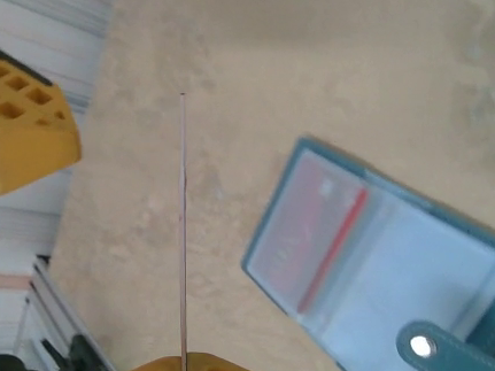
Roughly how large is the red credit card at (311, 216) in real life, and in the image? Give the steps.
True size ≈ 9.4 cm
Edges: (269, 292), (339, 168)
Size in pixels = √((339 − 269)² + (292 − 168)²) = 142 px
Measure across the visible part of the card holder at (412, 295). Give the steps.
True size ≈ 10.2 cm
Edges: (343, 369), (431, 202)
Size in pixels = √((431 − 343)² + (369 − 202)²) = 189 px
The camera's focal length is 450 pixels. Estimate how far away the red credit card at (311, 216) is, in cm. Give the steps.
Distance = focal length × true size ÷ size in pixels = 450 × 9.4 ÷ 142 = 29.8 cm
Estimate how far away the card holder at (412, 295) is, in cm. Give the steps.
Distance = focal length × true size ÷ size in pixels = 450 × 10.2 ÷ 189 = 24.3 cm
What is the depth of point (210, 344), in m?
0.36
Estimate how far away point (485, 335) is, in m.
0.20
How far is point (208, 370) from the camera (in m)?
0.08
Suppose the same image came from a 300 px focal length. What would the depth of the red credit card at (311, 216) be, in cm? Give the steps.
Distance = focal length × true size ÷ size in pixels = 300 × 9.4 ÷ 142 = 19.9 cm
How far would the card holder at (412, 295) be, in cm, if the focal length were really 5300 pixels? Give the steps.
Distance = focal length × true size ÷ size in pixels = 5300 × 10.2 ÷ 189 = 286.0 cm
